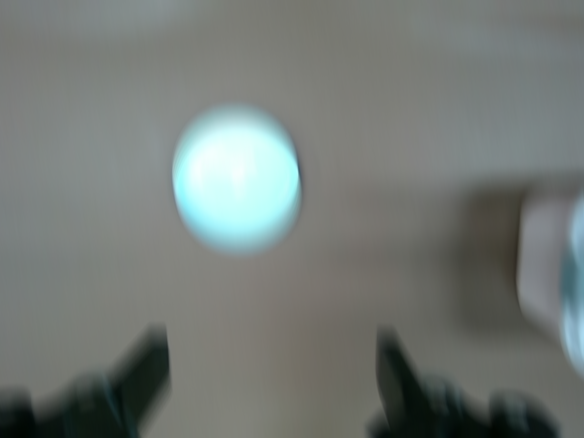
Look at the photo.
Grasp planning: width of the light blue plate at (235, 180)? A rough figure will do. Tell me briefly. About 19cm across.
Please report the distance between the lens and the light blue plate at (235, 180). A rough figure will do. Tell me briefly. 53cm.
